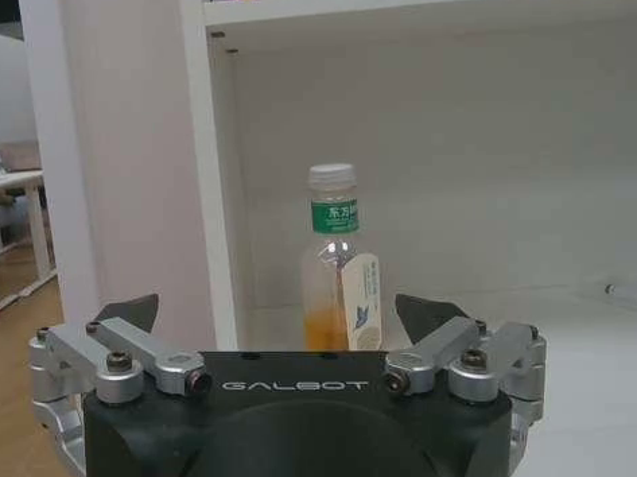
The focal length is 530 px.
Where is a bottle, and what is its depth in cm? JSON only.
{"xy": [340, 274], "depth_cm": 45.0}
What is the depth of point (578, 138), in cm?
65.1
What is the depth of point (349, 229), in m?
0.459
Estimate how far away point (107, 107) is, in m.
0.688
